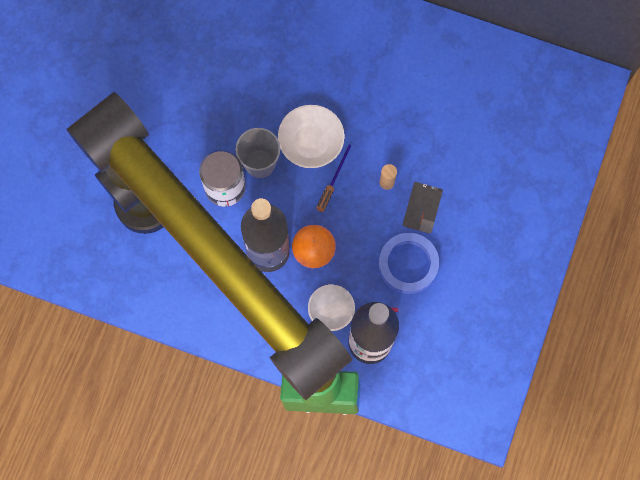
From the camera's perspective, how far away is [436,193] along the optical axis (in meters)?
2.18

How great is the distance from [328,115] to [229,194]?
9.50 inches

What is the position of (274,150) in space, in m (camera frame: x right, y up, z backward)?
(-0.081, 0.159, -2.158)

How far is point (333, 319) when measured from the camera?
83.75 inches

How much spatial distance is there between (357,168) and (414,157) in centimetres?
10.5

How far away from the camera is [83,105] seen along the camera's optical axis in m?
2.22

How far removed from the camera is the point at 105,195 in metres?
2.18

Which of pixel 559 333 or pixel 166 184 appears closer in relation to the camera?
pixel 166 184

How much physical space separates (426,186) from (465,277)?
0.588 ft

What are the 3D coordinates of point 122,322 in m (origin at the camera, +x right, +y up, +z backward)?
(-0.346, -0.144, -2.128)

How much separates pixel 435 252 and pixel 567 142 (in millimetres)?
325

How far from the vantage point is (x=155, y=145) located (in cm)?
220.3

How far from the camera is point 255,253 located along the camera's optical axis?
6.623ft

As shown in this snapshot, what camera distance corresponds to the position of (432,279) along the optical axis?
212.4 cm

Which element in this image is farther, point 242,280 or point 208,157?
point 208,157

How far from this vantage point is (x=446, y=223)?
2172mm

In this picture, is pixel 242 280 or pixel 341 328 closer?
pixel 242 280
